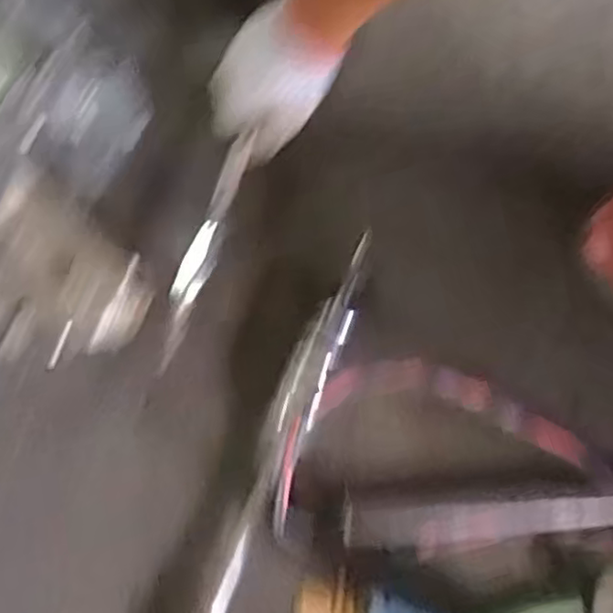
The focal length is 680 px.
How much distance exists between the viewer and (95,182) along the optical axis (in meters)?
0.570

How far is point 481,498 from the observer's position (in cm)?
54.6

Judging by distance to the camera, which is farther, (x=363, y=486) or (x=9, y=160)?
(x=363, y=486)

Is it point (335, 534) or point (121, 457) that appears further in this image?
point (121, 457)

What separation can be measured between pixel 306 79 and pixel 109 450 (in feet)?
1.172

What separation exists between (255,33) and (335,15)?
95 millimetres

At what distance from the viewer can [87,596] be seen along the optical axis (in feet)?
1.812

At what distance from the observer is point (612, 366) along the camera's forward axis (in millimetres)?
575

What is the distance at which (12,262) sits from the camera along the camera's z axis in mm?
534

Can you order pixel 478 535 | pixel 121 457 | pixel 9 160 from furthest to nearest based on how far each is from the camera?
pixel 121 457 > pixel 478 535 > pixel 9 160

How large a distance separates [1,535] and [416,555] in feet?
1.077

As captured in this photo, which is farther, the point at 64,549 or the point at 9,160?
the point at 64,549

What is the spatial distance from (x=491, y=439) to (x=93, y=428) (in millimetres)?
330

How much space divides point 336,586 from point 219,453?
0.162 meters

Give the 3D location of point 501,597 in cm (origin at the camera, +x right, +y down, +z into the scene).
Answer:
(14.1, 21.1, 52.5)

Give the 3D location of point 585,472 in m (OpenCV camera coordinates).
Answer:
(0.211, 0.125, 0.542)

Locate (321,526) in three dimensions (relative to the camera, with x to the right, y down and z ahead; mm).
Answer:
(10, 164, 531)

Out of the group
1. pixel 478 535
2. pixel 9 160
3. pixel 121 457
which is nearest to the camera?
pixel 9 160

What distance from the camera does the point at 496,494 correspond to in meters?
0.546

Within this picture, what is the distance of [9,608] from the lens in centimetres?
53.8

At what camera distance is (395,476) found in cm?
54.6

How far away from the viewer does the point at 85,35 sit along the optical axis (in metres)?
0.486

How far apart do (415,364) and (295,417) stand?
10.3 centimetres
